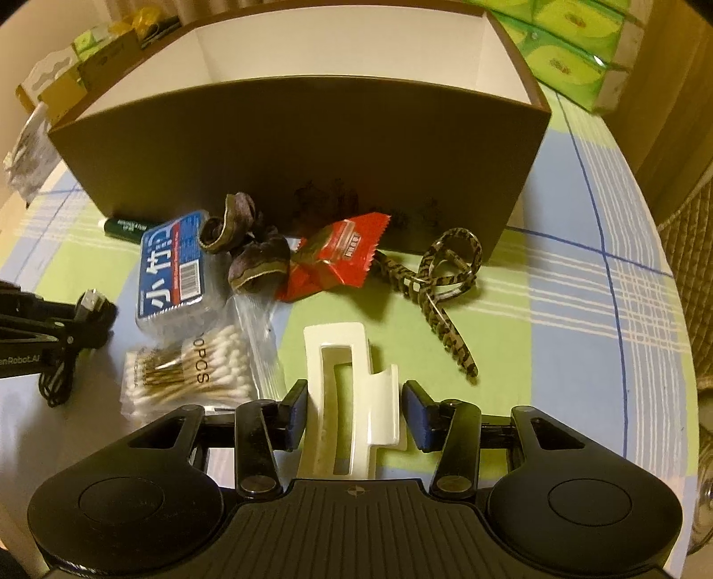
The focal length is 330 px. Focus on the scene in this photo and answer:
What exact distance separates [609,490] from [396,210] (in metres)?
0.168

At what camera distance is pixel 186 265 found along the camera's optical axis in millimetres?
170

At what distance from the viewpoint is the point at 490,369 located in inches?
6.88

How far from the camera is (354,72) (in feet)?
1.029

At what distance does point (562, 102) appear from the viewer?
319mm

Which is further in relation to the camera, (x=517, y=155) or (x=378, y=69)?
(x=378, y=69)

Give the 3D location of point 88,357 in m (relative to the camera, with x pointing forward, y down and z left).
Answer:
(0.185, 0.035, 0.195)

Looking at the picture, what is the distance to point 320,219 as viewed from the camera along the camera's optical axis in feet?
0.668

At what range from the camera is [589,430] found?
0.151 m

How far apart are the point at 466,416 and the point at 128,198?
10.98 inches

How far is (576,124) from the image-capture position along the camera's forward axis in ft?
0.966

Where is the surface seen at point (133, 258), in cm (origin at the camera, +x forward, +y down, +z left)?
(22.7, -4.3, 18.0)

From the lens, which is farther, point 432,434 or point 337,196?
point 337,196

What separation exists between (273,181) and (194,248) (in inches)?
2.35

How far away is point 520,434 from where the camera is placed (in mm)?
72

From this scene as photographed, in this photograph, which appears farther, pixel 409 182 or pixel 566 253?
pixel 566 253

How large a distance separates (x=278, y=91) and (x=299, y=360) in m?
0.138

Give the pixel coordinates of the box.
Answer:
(290,147)
